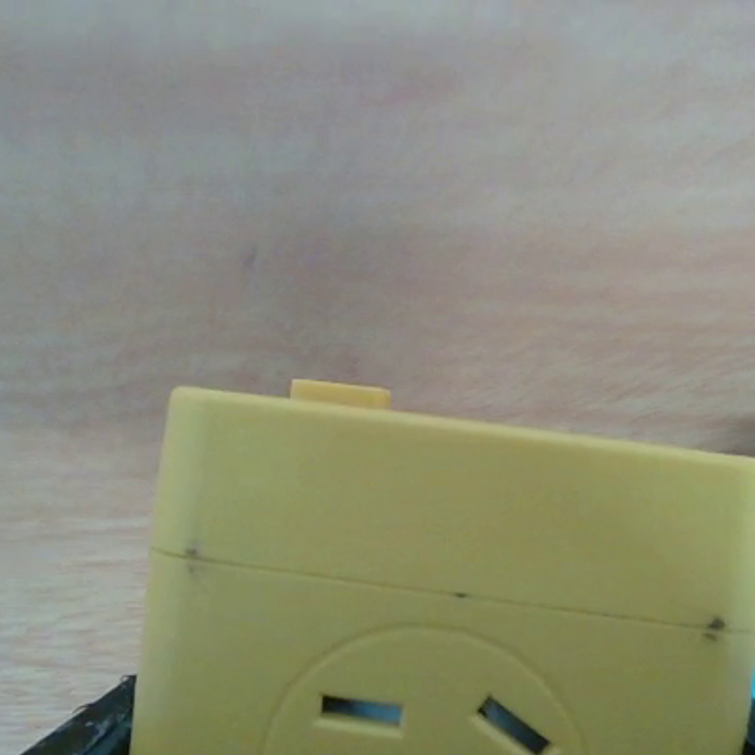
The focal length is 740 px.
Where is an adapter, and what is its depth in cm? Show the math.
Pixel: (450, 666)
Opposite edges: (145, 638), (749, 698)
Apparent span = √((749 - 145)² + (698 - 638)²) = 607 px
True span ≈ 5.9 cm
Distance = focal length × true span / apparent span = 740 × 5.9 / 607 = 7.2 cm
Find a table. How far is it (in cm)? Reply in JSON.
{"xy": [386, 171], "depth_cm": 19.8}
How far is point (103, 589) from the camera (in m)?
0.189
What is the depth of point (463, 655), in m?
0.071
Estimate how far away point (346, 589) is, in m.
0.072
